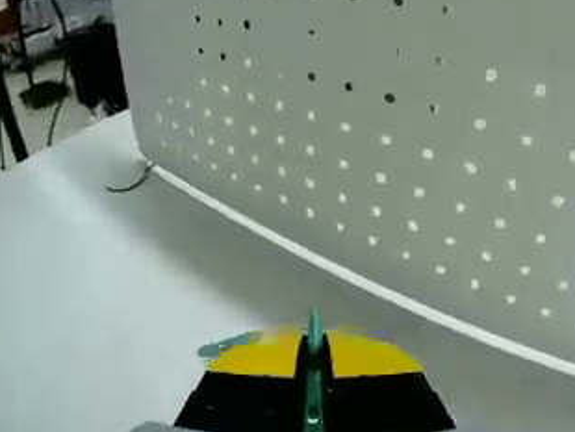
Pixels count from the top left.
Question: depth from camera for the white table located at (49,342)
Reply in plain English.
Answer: Around 252mm.

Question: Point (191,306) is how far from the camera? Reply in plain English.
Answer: It's about 286mm away.

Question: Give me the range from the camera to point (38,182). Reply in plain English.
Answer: It's 413mm away.

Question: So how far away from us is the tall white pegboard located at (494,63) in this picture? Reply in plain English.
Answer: That's 151mm.

